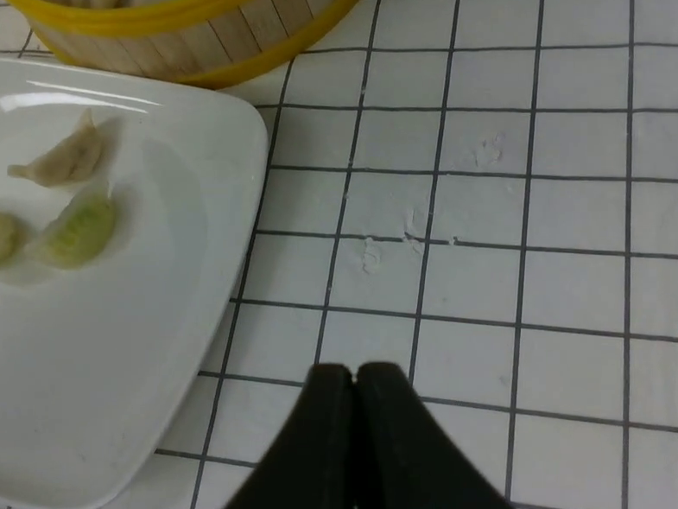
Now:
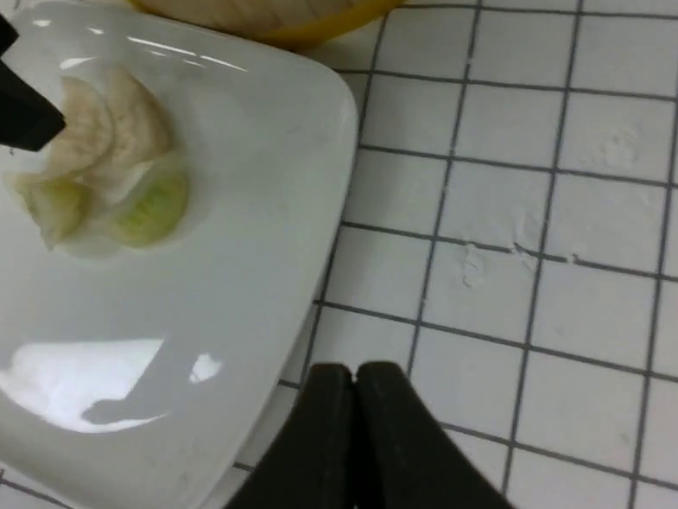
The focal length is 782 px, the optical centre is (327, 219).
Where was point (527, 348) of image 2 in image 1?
[418, 317]
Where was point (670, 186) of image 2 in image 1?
[529, 176]
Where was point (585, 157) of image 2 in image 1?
[460, 160]
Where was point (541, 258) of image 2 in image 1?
[427, 243]
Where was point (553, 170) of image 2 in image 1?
[434, 172]
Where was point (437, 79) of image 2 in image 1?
[337, 107]
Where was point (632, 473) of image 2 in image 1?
[510, 407]
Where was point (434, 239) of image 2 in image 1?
[337, 237]
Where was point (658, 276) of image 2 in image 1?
[523, 247]
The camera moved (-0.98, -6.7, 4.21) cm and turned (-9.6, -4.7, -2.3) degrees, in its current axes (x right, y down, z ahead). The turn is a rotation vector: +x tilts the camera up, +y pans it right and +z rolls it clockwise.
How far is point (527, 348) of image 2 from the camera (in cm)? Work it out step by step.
Match in image 1: (418, 317)
Lens distortion: small
With the camera's turn undone = (418, 317) rotated by (9.6, 4.7, 2.3) degrees = (482, 191)
Disparity in y = 191 - 348 = -157 px
Pixels from centre = 191 - 219 = -28 px
Depth = (focal length * move down - pixels from centre * move ahead) / disparity = (782 * (-6.7) - (-28) * 4.21) / (-157) = (-5239.4 - (-117.88)) / (-157) = -5121.52 / (-157) = 32.6 cm
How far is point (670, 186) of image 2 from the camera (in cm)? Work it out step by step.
Match in image 1: (529, 176)
Lens distortion: small
With the camera's turn undone = (529, 176) rotated by (9.6, 4.7, 2.3) degrees = (609, 49)
Disparity in y = 49 - 186 = -137 px
Pixels from centre = 49 - 219 = -170 px
Depth = (focal length * move down - pixels from centre * move ahead) / disparity = (782 * (-6.7) - (-170) * 4.21) / (-137) = (-5239.4 - (-715.7)) / (-137) = -4523.7 / (-137) = 33.0 cm
